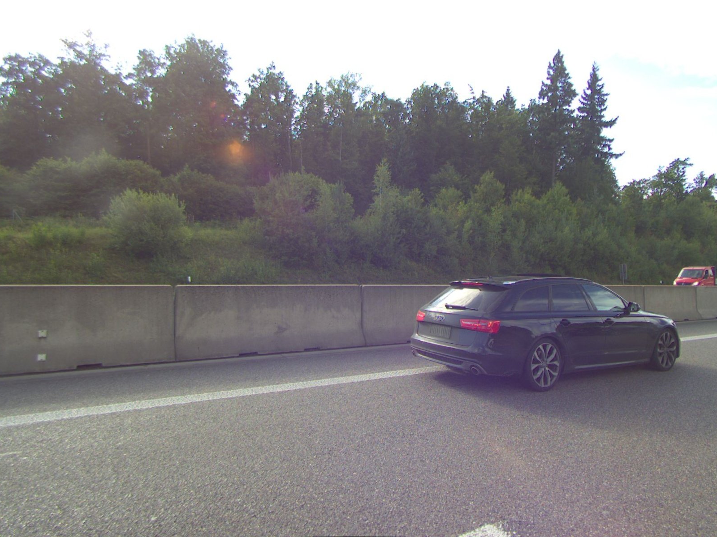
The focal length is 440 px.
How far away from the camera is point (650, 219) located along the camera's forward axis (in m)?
72.9

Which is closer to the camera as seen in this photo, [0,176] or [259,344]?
[259,344]

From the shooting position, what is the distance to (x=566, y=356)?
19.2 ft

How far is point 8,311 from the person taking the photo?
600cm

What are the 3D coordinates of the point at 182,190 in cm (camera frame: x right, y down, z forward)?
(-1446, -620, 3631)

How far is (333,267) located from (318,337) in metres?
24.2

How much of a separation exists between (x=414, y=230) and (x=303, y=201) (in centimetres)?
983

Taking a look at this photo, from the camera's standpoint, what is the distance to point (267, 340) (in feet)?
25.5

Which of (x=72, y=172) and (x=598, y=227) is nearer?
(x=72, y=172)

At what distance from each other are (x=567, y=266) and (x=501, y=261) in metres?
7.91

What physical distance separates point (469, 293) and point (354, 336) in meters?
3.38

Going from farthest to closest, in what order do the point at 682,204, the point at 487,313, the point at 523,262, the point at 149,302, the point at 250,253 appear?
1. the point at 682,204
2. the point at 523,262
3. the point at 250,253
4. the point at 149,302
5. the point at 487,313

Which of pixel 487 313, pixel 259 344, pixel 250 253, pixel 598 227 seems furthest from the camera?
pixel 598 227

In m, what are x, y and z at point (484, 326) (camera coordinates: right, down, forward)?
(1.53, 0.68, 5.37)

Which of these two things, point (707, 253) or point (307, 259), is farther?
point (707, 253)

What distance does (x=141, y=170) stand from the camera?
117ft

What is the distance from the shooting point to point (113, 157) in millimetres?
33240

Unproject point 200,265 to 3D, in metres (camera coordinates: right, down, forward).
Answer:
(-9.85, -0.19, 27.42)

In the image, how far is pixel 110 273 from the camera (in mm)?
24991

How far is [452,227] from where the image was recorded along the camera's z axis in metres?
43.3

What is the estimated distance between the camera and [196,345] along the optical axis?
713cm

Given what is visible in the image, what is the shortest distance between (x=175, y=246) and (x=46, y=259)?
711 centimetres

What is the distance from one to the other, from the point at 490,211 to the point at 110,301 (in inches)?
1532
